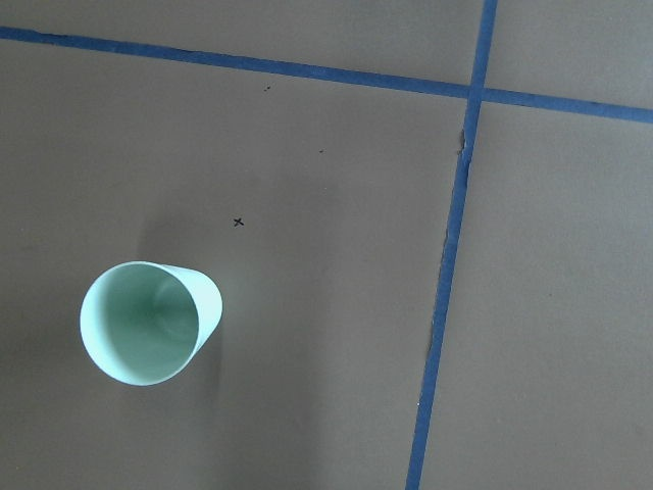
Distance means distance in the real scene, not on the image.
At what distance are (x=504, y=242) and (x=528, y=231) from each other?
19 millimetres

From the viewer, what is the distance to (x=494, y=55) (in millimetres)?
358

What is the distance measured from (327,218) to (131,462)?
9.84 inches

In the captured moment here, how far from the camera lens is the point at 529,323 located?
0.36 metres

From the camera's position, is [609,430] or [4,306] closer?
[609,430]

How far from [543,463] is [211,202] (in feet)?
1.06

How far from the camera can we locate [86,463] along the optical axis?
378 millimetres

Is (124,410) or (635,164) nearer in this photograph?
(635,164)

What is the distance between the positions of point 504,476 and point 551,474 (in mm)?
35

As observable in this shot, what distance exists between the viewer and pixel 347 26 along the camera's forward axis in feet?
1.20

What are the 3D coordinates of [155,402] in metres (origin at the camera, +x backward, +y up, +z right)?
(-0.375, -0.127, -0.137)

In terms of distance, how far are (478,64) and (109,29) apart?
0.29 metres

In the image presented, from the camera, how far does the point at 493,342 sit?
1.180 ft

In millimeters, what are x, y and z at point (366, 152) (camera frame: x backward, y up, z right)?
(-364, 70, 30)

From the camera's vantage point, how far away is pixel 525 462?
0.36 meters

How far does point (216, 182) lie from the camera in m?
0.37

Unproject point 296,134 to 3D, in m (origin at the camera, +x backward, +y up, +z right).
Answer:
(-0.367, 0.085, -0.024)

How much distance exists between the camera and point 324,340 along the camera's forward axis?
367mm

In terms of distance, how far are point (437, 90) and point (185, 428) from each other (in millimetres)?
329

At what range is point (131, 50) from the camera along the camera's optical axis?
1.229ft
